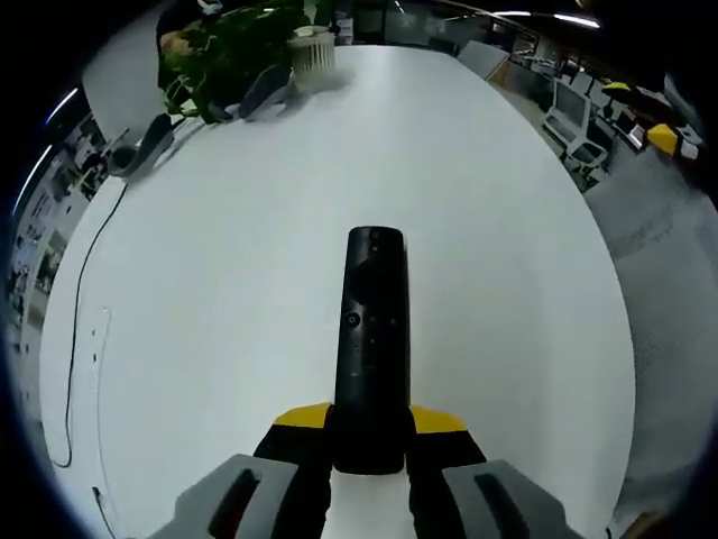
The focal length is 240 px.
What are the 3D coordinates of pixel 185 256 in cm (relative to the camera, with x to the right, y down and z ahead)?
(-16.8, -2.8, 16.7)

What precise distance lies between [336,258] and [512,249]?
142 millimetres

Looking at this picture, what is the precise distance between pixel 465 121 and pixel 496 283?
10.79 inches

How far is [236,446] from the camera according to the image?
0.108 metres

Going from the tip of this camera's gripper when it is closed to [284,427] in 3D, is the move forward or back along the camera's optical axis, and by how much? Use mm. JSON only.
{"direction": "back", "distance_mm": 45}

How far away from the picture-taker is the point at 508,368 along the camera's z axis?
0.430 feet

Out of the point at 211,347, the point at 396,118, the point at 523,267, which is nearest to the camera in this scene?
the point at 211,347

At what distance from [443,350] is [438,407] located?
3.5 centimetres

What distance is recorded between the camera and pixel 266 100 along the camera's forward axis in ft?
0.813

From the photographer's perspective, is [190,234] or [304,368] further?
[190,234]

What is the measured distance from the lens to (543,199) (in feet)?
0.664

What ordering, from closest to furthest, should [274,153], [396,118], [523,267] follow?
[523,267] < [274,153] < [396,118]

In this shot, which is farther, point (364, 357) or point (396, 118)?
point (396, 118)

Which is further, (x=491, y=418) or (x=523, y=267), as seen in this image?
(x=523, y=267)

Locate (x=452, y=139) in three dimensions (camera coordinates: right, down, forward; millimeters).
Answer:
(102, -183, 240)

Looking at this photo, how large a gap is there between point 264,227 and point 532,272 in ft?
0.734

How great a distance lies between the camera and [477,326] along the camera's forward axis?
144 mm

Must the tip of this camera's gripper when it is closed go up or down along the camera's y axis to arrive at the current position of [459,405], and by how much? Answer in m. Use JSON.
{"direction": "down", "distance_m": 0.021}

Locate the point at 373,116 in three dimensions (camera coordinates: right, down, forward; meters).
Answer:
(0.004, -0.233, 0.263)

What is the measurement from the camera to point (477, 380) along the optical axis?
0.129m

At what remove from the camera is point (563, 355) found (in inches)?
5.19

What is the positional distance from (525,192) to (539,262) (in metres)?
0.094

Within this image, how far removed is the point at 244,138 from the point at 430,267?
0.307 metres

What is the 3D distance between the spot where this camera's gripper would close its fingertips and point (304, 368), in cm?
3.8

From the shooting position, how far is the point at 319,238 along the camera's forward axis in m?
0.171

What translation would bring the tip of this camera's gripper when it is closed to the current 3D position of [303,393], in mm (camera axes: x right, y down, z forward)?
(-37, 12, 2)

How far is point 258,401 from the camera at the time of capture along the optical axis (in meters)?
0.123
